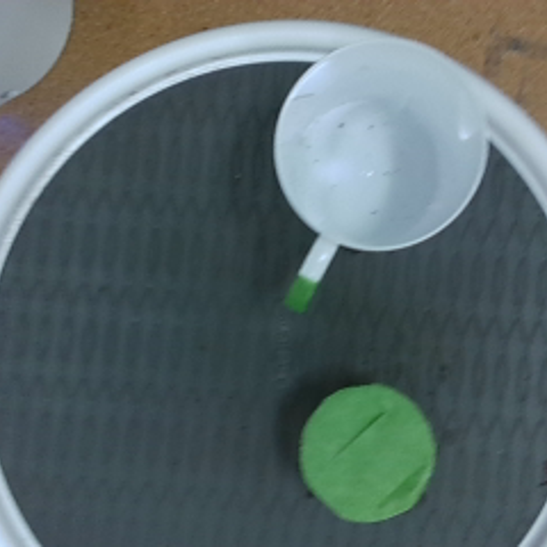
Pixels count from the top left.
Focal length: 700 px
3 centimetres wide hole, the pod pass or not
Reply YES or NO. NO
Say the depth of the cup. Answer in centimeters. Approx. 30.8 centimetres
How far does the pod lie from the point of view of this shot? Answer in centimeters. Approx. 27.6 centimetres
